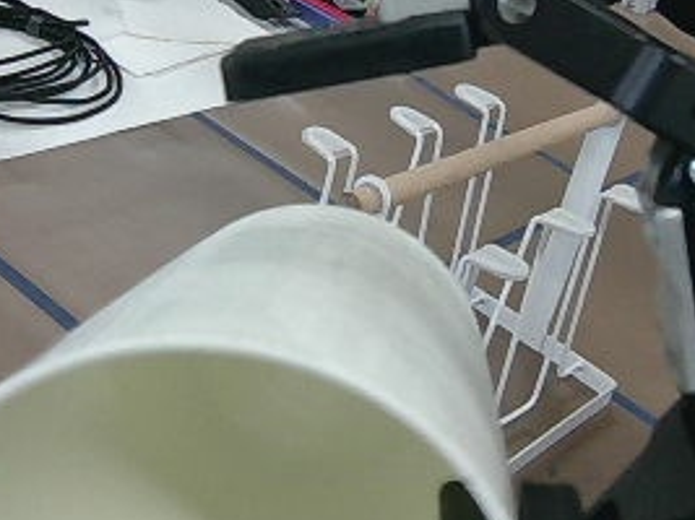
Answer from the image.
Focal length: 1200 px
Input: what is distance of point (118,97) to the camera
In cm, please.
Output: 105.8 cm
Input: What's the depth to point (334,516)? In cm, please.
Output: 20.9 cm
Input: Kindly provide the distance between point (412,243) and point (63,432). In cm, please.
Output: 6.5 cm
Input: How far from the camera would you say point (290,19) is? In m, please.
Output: 1.273 m
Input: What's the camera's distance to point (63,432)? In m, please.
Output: 0.190 m
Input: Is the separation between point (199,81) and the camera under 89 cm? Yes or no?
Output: no
